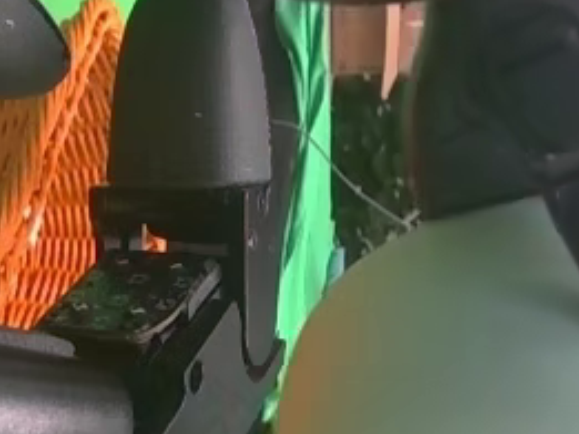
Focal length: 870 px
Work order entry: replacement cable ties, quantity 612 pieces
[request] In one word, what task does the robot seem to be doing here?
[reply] Unclear
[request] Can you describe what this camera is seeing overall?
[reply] Black gripper parts fill much of the view, with a worn, dark speckled pad on one of them. A large, smooth, pale greenish rounded object takes up the lower right, blurry and close to the camera. Behind them are an orange woven wicker surface on the left, bright green fabric, and a dark patch with a brownish area above it.
[request] Where along the depth axis is the point at (271, 63), counting from the camera in inches?
[reply] The point at (271, 63) sits about 46.8 inches away.
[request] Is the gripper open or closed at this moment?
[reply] I can't tell for certain from this close-up view whether the gripper is open or closed.
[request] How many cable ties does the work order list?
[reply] The work order lists 612 pieces.
[request] Less than 20 inches from the camera: is that where the basket located at (36, 189) is?
[reply] yes
